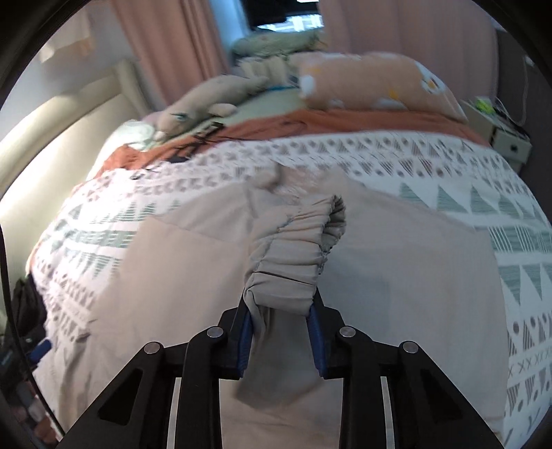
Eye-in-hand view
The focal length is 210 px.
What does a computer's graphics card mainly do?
It produces the images that are shown on the screen.
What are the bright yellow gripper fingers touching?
The fingers are black, and they're touching pale cloth.
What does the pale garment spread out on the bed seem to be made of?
It seems to be made of a soft woven fabric.
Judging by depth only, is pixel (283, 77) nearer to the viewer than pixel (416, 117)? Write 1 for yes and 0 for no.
0
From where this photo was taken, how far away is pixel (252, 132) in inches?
It's 24.0 in away.
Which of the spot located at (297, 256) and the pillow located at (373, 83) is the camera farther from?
That's the pillow.
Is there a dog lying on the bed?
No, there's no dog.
